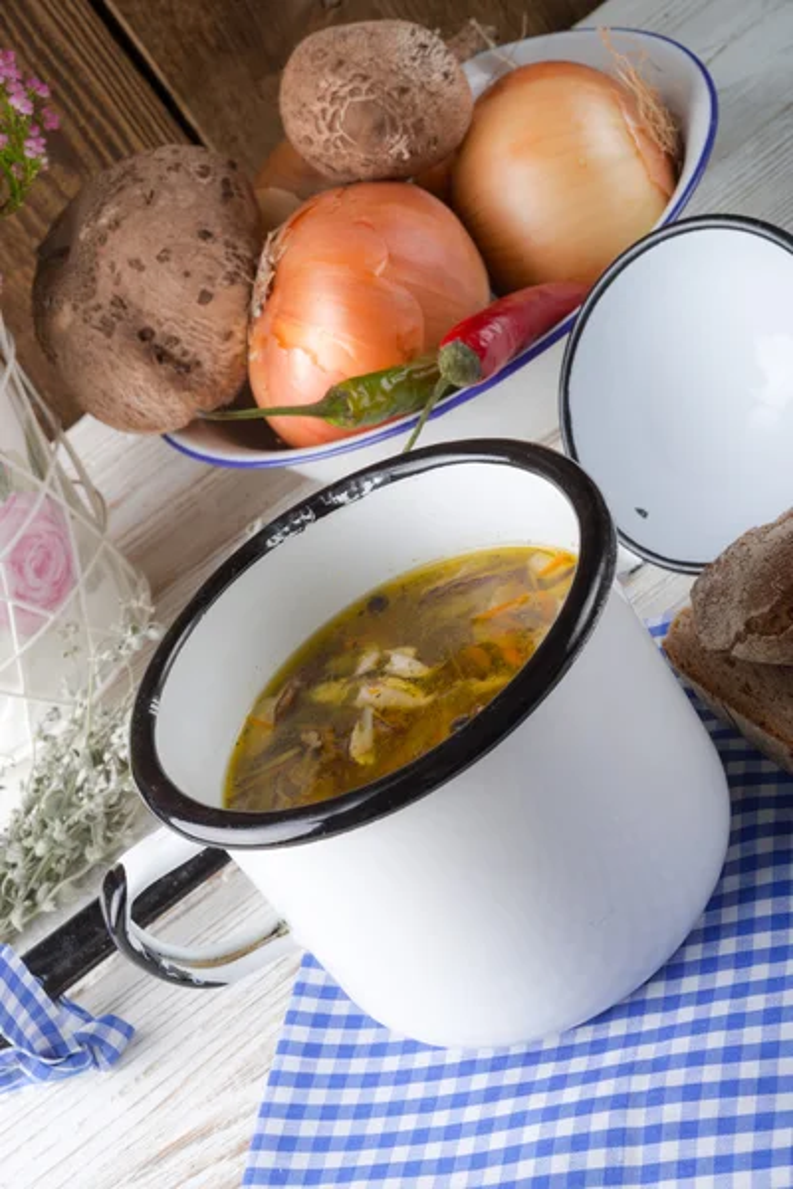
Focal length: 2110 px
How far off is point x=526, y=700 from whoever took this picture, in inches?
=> Estimated at 14.9 inches.
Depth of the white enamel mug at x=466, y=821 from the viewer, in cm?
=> It's about 38.3 centimeters away.
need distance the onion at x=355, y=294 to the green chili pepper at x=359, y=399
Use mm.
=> I get 30 millimeters.
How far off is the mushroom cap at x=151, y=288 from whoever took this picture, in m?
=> 0.581 meters, roughly.
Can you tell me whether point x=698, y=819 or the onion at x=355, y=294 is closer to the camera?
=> It's point x=698, y=819.
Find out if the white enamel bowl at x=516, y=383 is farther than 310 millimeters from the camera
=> Yes.
